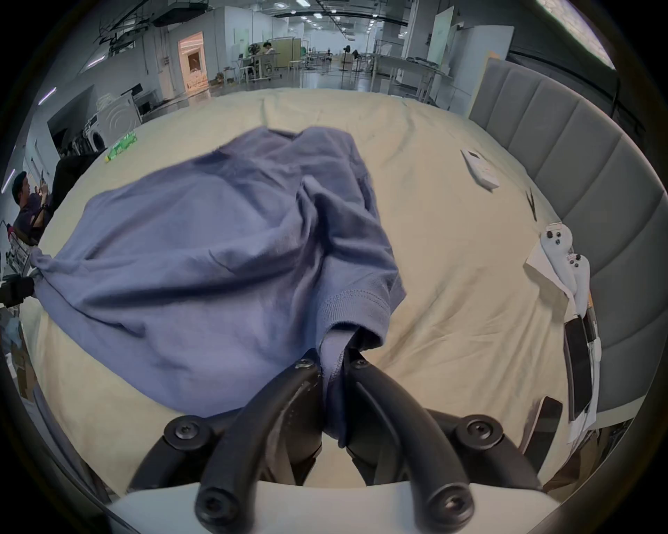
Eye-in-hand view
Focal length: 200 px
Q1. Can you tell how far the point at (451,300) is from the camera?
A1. 18.3 cm

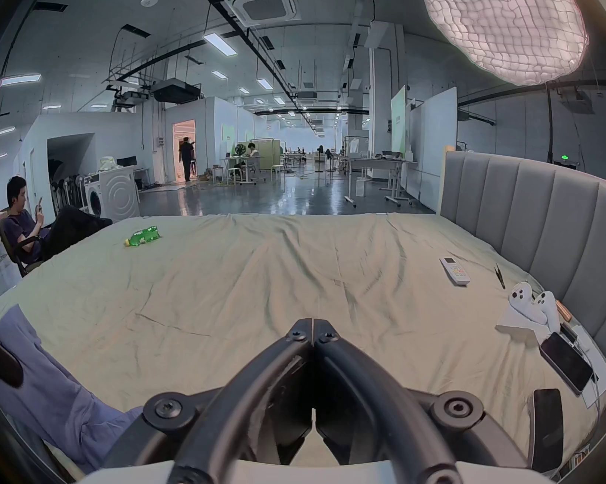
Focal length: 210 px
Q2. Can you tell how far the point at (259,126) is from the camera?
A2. 649.7 cm

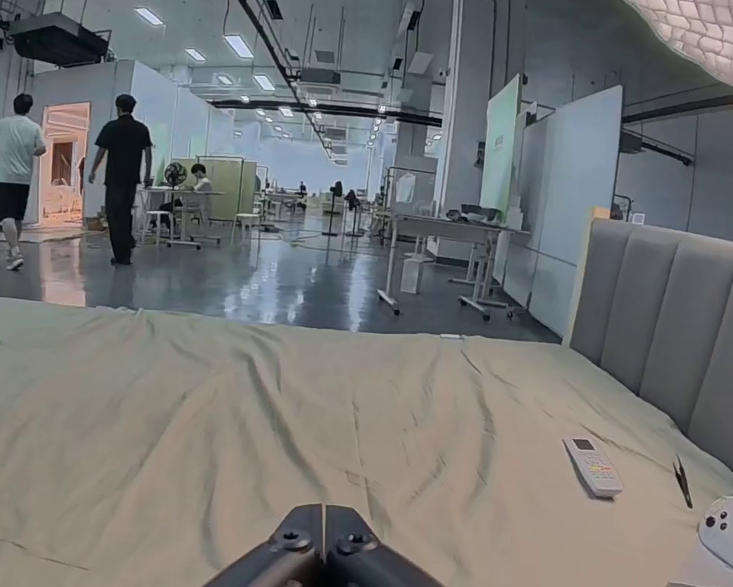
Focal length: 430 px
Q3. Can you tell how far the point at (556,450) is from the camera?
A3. 57.4 cm

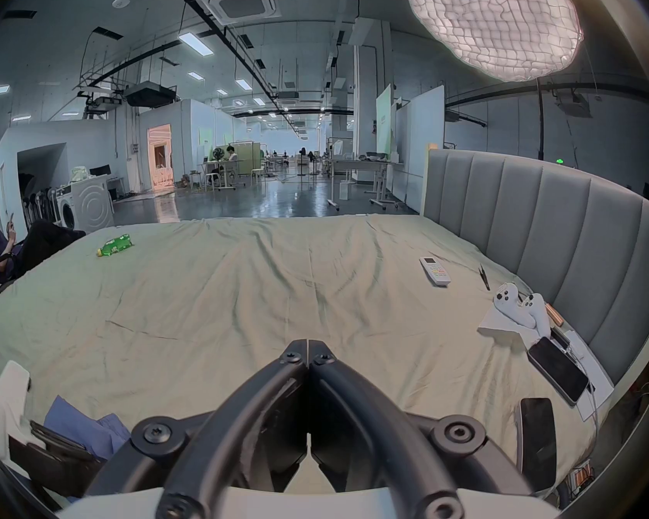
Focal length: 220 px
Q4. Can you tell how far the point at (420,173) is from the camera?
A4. 283.3 cm

